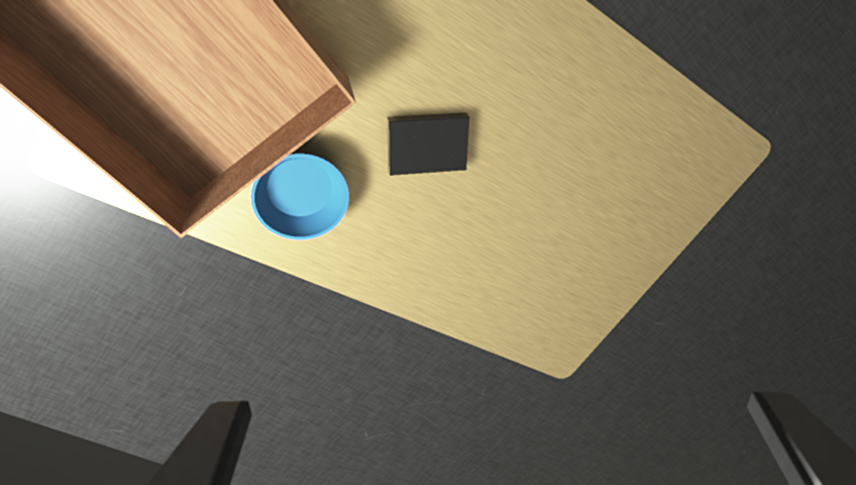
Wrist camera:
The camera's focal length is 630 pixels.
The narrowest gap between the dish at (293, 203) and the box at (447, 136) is 3.4 centimetres.
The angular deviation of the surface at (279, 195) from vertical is 90 degrees.
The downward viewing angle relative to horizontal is 56 degrees.
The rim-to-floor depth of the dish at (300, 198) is 1.6 centimetres.
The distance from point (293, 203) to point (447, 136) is 12.3 centimetres.
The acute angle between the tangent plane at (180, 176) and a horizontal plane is 0 degrees.
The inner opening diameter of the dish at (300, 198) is 6.3 centimetres.
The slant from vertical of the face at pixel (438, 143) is 90 degrees.
